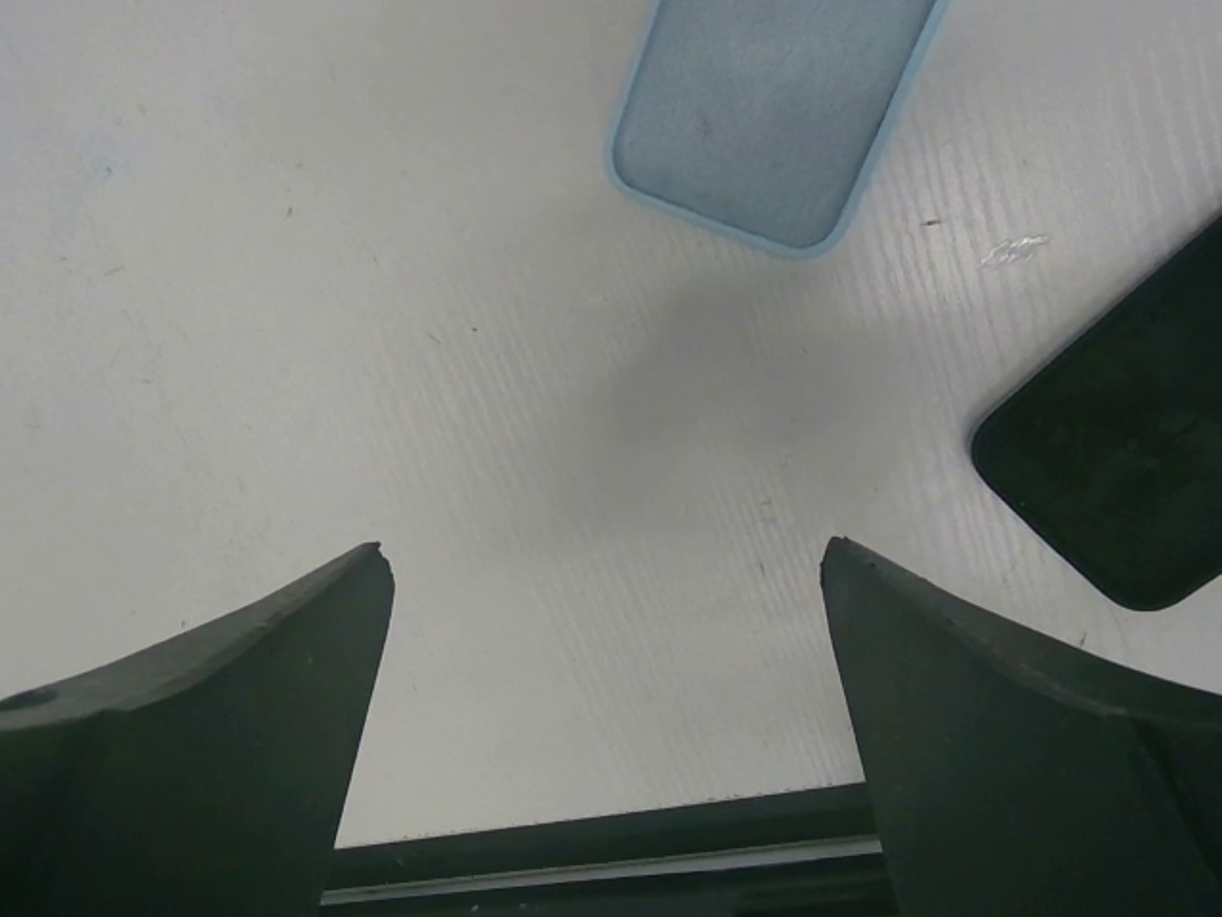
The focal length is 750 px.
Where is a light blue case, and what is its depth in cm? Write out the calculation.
Position in the image: (760, 104)
Edges: (642, 42), (885, 136)
Span in the image = √((885 − 642)² + (136 − 42)²) = 261 px
Physical span ≈ 7.5 cm
Depth = focal length × physical span ÷ span in the image = 750 × 7.5 ÷ 261 = 21.6 cm
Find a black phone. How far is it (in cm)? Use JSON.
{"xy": [1100, 449], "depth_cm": 21.5}
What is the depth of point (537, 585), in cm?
27.8
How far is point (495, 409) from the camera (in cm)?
26.3
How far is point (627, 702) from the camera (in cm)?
28.2
